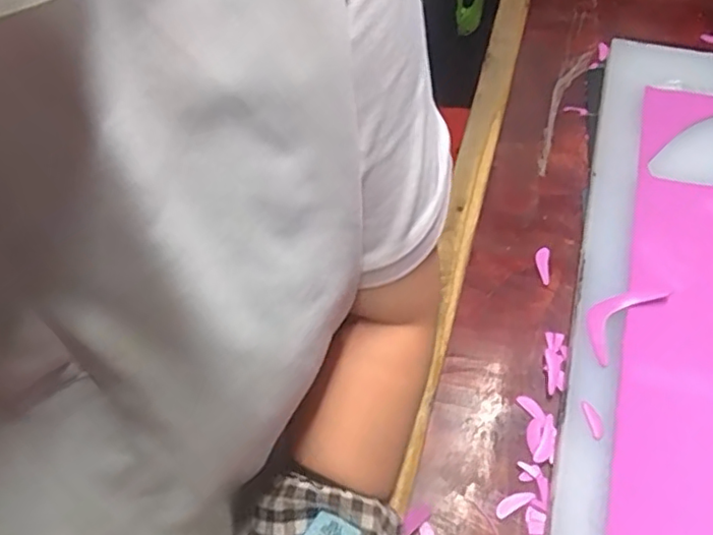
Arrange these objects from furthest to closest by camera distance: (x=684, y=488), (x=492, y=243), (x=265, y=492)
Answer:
(x=492, y=243) > (x=684, y=488) > (x=265, y=492)

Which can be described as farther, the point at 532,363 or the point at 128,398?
the point at 532,363

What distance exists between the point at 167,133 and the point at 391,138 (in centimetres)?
9.3

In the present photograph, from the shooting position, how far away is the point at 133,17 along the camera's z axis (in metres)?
0.187

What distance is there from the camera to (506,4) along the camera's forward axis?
2.421ft

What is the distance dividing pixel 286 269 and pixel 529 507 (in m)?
0.276

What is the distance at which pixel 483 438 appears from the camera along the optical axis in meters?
0.451

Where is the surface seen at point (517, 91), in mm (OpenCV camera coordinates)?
(174, -192, 672)

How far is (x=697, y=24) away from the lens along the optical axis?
2.354ft

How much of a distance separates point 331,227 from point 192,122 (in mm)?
68

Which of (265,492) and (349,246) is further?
(265,492)

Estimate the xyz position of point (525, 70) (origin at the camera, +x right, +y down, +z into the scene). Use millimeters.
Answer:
(190, -222, 696)

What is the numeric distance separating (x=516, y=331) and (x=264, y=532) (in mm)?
261

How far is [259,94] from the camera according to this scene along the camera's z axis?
0.207 meters

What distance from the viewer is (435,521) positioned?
415 mm

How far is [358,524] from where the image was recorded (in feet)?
1.031

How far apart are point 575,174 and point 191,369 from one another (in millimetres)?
461

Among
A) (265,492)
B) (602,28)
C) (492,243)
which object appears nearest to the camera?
(265,492)

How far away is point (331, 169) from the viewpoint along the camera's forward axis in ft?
0.759

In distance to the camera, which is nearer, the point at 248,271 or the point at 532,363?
the point at 248,271

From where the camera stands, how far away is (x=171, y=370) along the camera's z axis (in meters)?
0.235

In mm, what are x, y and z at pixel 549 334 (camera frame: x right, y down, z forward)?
(153, 53, 488)

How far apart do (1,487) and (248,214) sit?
13.0 cm
